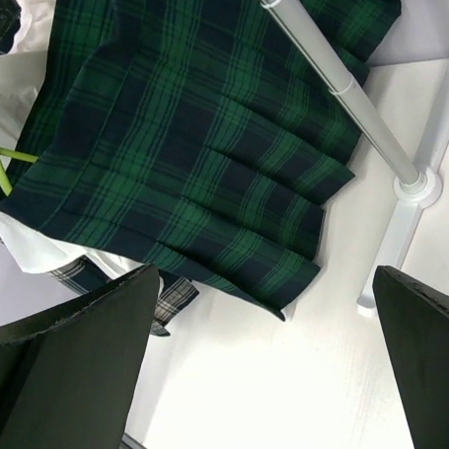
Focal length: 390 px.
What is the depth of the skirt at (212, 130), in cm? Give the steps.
Physical size ~ 30.5 cm
Opposite edges: (46, 72), (351, 179)
Apparent size = sqrt((351 - 46)**2 + (179 - 72)**2) = 323 px
Distance = focal length * physical size / apparent size = 390 * 30.5 / 323 = 36.8 cm
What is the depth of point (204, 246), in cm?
36.3
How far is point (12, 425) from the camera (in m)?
0.065
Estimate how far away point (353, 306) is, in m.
0.386
